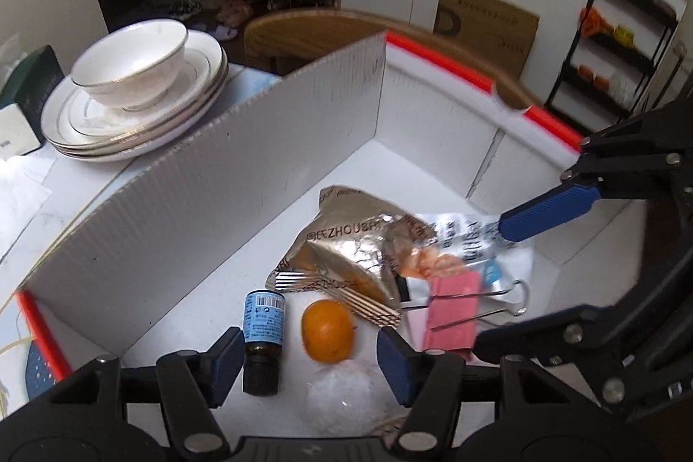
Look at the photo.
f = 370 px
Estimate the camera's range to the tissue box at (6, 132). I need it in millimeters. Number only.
294
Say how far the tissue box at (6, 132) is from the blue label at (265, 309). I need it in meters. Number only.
0.371
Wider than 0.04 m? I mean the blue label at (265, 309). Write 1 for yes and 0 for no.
0
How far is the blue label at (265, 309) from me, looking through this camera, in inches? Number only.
8.3
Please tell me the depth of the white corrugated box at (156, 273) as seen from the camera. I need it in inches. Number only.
7.9
